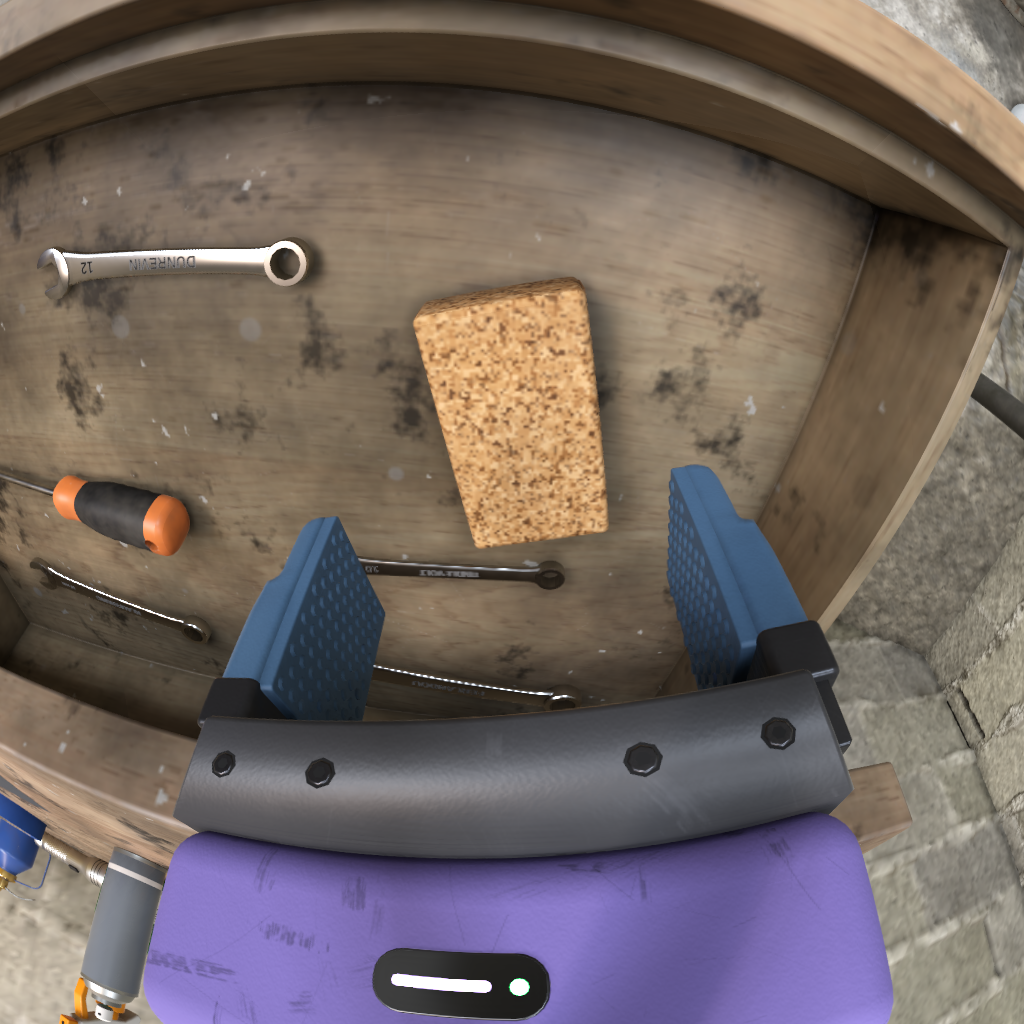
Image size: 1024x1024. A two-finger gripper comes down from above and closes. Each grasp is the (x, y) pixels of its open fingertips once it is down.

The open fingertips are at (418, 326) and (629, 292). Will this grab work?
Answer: No

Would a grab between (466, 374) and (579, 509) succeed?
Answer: No

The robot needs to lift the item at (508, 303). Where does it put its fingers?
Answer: [[426, 426], [618, 397]]

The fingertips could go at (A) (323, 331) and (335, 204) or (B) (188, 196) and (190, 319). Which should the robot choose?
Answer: B

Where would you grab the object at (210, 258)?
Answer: [[152, 223], [158, 297]]

